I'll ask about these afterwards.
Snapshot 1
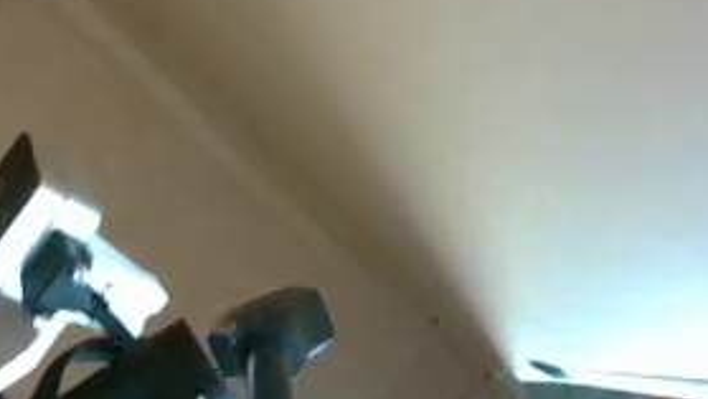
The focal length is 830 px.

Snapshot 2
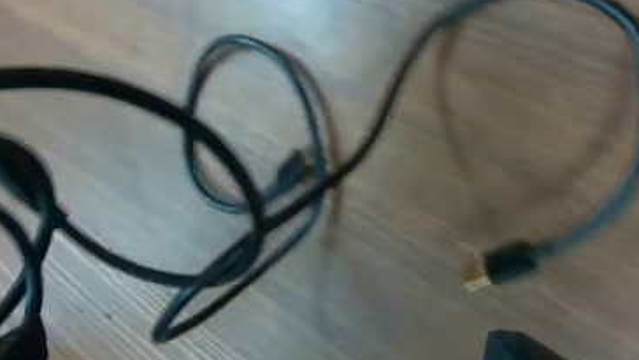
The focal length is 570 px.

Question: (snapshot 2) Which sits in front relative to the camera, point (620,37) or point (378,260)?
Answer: point (620,37)

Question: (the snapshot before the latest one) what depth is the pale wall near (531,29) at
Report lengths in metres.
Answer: 0.506 m

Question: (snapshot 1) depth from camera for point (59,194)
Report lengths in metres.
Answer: 0.236 m

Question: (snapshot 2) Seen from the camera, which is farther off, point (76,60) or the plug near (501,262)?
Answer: point (76,60)

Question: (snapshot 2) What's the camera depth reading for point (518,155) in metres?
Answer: 0.271 m

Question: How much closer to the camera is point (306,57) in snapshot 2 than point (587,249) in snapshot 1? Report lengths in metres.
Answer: 0.337 m

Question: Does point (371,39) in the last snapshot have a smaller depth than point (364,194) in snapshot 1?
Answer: yep

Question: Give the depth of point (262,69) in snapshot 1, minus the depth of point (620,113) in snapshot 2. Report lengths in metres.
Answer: 0.539 m

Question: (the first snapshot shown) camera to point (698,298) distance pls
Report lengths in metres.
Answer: 0.602 m

